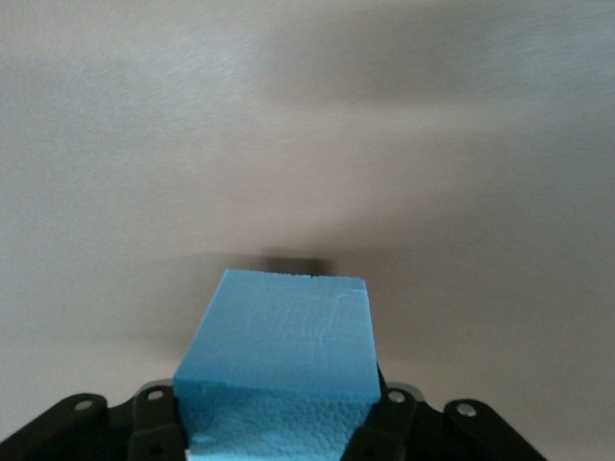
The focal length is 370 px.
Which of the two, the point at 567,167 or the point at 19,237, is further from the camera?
the point at 19,237

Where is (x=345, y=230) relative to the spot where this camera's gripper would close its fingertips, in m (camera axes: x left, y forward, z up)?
(-0.026, 0.005, 0.064)

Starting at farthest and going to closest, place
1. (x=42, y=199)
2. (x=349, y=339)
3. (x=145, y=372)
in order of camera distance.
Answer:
(x=145, y=372)
(x=42, y=199)
(x=349, y=339)

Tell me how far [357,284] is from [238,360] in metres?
0.059

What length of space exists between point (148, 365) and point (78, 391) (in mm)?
53

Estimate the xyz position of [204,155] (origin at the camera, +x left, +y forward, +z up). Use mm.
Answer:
(46, 161, 34)

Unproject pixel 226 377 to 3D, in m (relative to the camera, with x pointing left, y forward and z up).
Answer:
(0.024, 0.106, -0.041)

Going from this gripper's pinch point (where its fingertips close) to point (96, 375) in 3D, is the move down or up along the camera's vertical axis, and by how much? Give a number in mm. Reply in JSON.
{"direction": "down", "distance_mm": 20}

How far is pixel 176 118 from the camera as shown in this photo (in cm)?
15.6

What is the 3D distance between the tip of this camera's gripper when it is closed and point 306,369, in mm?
58

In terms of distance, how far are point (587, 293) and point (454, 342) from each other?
6.5 centimetres

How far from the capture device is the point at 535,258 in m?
0.168

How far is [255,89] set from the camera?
0.149 meters

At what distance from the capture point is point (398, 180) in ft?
0.521

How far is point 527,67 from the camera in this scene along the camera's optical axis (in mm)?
139

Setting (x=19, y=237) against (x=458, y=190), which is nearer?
(x=458, y=190)

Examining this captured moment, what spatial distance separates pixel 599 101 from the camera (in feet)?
0.463

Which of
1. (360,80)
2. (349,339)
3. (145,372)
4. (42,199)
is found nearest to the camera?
(349,339)

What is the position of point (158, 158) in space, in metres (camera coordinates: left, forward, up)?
(0.067, 0.163, 0.033)

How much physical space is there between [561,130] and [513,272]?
6.4cm

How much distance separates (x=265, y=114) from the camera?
15.2cm

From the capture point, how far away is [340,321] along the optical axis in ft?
0.428

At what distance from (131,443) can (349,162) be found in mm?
121

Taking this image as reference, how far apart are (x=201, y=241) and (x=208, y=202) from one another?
0.81 inches

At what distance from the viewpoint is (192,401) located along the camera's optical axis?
107 mm

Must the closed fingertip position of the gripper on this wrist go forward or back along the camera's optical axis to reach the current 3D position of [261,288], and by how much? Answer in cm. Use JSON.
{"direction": "back", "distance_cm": 2.1}

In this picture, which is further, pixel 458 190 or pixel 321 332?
pixel 458 190
